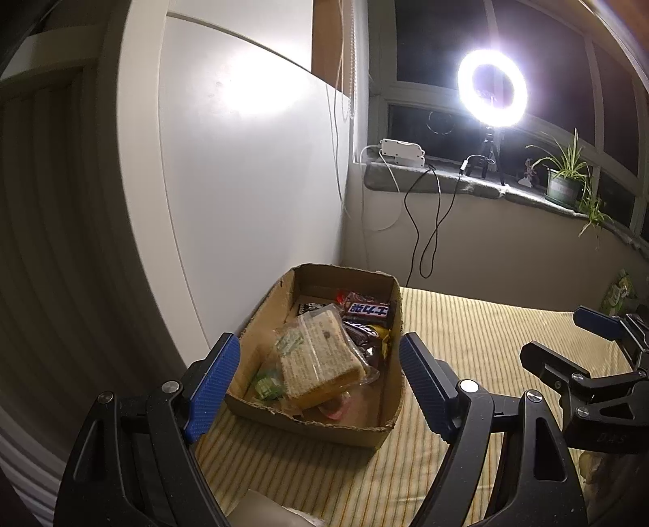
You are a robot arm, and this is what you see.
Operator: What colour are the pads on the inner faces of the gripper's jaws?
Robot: Blue
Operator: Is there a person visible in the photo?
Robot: No, there is no person visible in the photo.
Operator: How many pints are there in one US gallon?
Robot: There are eight pints in one US gallon.
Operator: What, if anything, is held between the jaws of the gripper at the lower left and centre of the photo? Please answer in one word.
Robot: Nothing
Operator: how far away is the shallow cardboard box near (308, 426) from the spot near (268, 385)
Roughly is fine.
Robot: 3 inches
